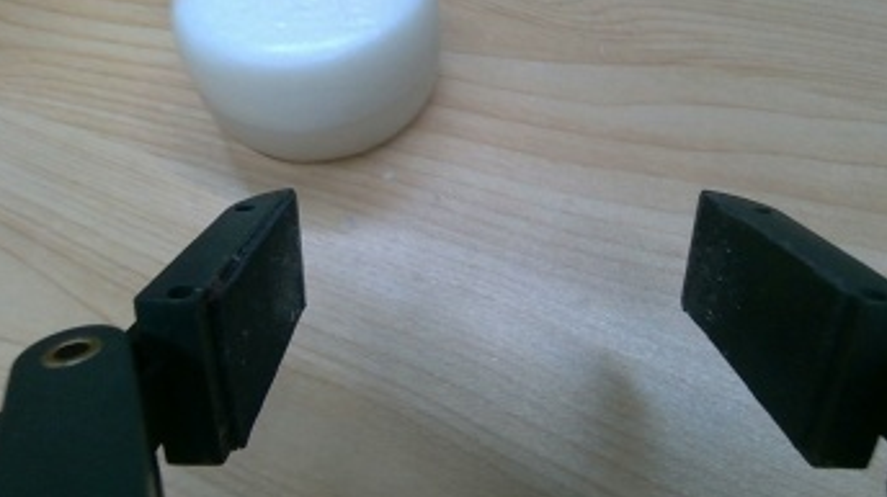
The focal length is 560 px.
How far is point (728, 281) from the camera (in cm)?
8.3
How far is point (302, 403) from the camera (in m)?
0.115
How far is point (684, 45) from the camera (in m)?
0.173
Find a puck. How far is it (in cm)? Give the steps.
Position in the image: (305, 29)
Opposite edges: (183, 56), (437, 14)
Apparent size = √((437 - 183)² + (56 - 14)²) = 257 px
True size ≈ 6.0 cm
Depth = focal length × true size / apparent size = 560 × 6.0 / 257 = 13.1 cm
